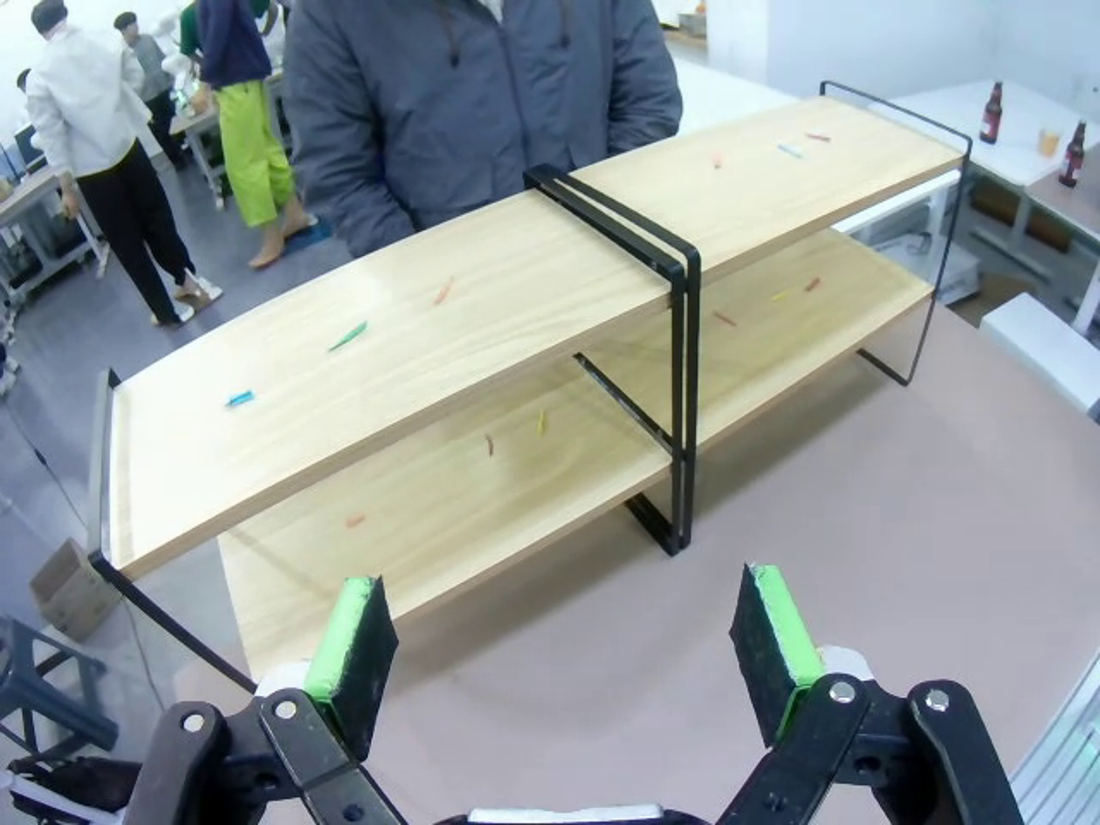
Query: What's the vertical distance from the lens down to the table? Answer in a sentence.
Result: The lens's height over the table is 23.1 inches.
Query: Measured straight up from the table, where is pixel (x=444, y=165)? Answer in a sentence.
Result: Relative to the table, the height of pixel (x=444, y=165) is 12.8 inches.
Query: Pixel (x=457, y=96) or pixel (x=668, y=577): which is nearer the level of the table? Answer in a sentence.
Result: The one that's lower is pixel (x=668, y=577).
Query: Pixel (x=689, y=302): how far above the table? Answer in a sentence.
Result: Measured up from the table, pixel (x=689, y=302) is at 12.9 inches.
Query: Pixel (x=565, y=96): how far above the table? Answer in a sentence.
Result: Relative to the table, the height of pixel (x=565, y=96) is 14.4 inches.
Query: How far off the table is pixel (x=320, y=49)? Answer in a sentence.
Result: Relative to the table, the height of pixel (x=320, y=49) is 18.9 inches.
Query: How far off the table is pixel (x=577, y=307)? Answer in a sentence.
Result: Measured up from the table, pixel (x=577, y=307) is at 13.3 inches.
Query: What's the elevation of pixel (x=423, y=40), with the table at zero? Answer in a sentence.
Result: Pixel (x=423, y=40) is 18.2 inches above the table.
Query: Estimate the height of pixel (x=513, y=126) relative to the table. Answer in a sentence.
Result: Pixel (x=513, y=126) is 13.7 inches above the table.
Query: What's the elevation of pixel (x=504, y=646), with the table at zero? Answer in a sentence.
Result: Pixel (x=504, y=646) is 0.0 inches above the table.
